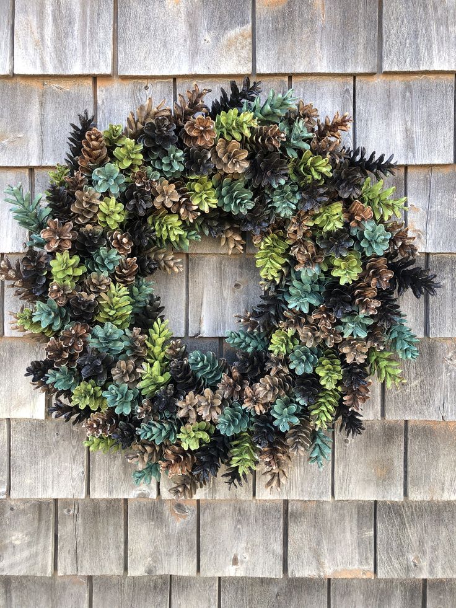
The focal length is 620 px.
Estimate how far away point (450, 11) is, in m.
0.936
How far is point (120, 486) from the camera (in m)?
0.996
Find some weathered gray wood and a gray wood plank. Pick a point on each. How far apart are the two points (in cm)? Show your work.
Weathered gray wood: pixel (274, 593), depth ≈ 104.3 cm
Gray wood plank: pixel (331, 539), depth ≈ 101.8 cm
Offset across the image ≈ 13.5 cm
Depth offset = 104.3 - 101.8 = 2.5 cm
Total distance = √(offset across the image² + depth offset²) = √(13.5² + 2.5²) = 13.7 cm
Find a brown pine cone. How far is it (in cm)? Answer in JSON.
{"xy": [93, 152], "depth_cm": 88.9}
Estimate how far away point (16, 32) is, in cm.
94.8
